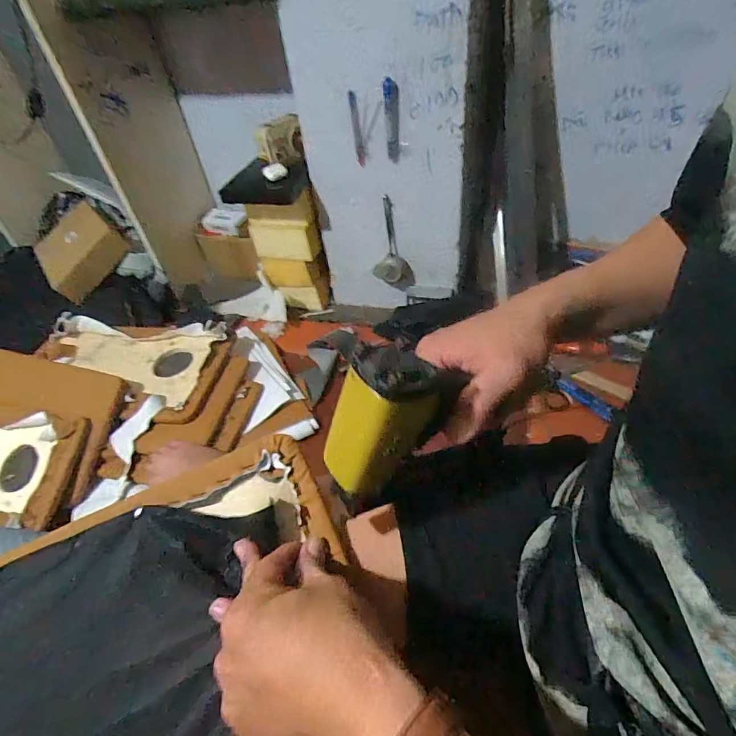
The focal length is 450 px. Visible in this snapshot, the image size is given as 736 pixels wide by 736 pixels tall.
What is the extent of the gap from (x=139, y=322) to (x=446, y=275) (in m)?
0.769

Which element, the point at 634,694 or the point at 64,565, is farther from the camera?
the point at 64,565

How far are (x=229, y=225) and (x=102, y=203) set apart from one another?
15.22 inches

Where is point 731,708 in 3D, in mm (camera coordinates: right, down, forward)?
(148, 139, 183)

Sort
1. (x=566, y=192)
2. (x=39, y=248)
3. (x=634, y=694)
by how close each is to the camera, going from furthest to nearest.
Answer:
(x=39, y=248)
(x=566, y=192)
(x=634, y=694)

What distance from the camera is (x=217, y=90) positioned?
1089mm

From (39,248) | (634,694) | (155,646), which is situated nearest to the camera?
(634,694)

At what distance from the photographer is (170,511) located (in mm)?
355

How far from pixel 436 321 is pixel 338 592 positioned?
0.878 meters

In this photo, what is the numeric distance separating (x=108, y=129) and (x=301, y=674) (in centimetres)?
124.6

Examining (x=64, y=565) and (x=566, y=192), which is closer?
(x=64, y=565)

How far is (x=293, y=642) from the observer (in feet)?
0.773

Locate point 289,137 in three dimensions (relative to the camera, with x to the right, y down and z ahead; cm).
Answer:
(-16.2, -47.6, 92.6)

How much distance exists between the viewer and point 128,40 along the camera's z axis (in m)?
0.908

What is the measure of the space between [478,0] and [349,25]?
0.704ft

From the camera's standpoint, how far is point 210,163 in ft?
4.188

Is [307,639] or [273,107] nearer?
[307,639]

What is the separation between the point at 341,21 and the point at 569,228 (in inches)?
26.47

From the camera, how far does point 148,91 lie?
103.1 centimetres

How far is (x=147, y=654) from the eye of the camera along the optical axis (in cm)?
32.1

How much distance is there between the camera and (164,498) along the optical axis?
14.08 inches

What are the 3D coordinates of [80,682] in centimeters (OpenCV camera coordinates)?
(-20.2, 22.1, 31.5)

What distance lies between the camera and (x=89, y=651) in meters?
0.322
